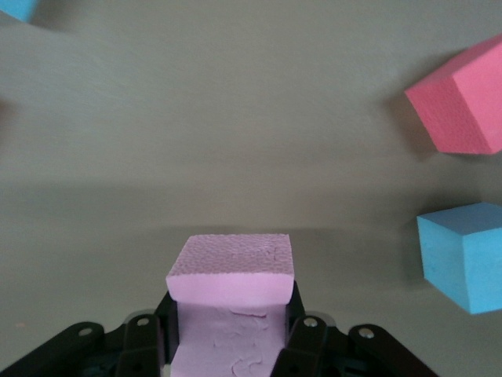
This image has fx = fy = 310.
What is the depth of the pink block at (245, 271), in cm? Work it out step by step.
Physical size: about 5.5 cm
Endpoints: (169, 271), (293, 271)
Apparent size = 293 - 169 = 124 px
Depth = focal length * physical size / apparent size = 310 * 5.5 / 124 = 13.8 cm
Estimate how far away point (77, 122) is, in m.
0.249
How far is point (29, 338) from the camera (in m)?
0.280
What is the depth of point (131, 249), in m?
0.267
